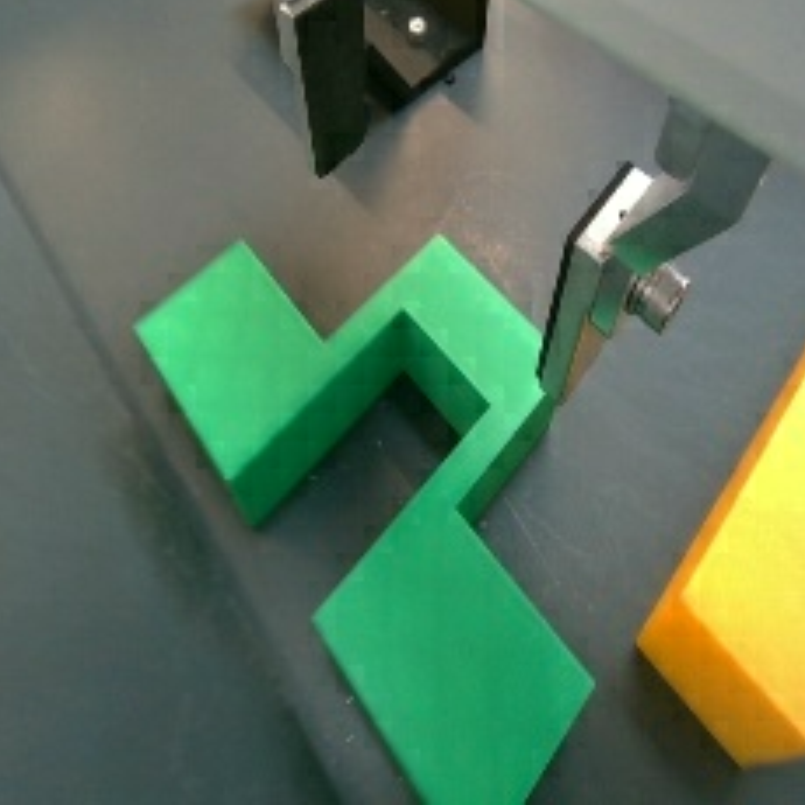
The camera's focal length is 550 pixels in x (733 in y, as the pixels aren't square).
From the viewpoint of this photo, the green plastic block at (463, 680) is 13.8 centimeters away.
